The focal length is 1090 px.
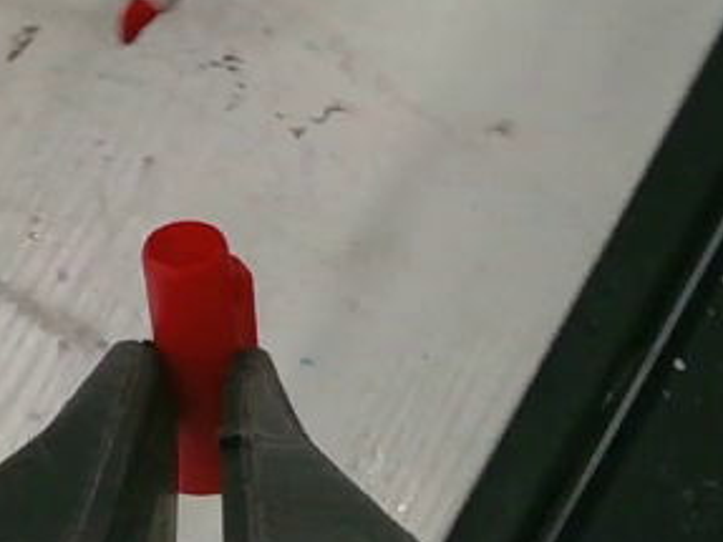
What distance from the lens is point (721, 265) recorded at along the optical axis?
0.949 feet

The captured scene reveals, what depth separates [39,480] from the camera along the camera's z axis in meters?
0.09

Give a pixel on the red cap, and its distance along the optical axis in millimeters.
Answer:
[192,283], 132 millimeters

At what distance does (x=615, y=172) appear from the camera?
0.29 m

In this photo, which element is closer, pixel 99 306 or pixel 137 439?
pixel 137 439

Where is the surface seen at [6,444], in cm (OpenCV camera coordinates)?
(-9.0, 4.4, 26.7)

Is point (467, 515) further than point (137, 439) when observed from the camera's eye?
Yes

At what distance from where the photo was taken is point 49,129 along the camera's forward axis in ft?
0.89

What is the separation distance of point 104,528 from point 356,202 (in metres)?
0.20

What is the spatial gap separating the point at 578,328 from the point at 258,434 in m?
0.19

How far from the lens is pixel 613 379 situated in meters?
0.28

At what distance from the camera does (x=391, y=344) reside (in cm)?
27.9

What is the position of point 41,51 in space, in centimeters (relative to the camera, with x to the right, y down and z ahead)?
(-8.3, -5.7, 27.3)

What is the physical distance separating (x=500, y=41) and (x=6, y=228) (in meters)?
0.14

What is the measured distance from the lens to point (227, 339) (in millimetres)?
137

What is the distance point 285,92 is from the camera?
10.98 inches

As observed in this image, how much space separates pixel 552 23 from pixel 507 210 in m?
0.05

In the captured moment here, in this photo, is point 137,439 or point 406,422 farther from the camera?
point 406,422
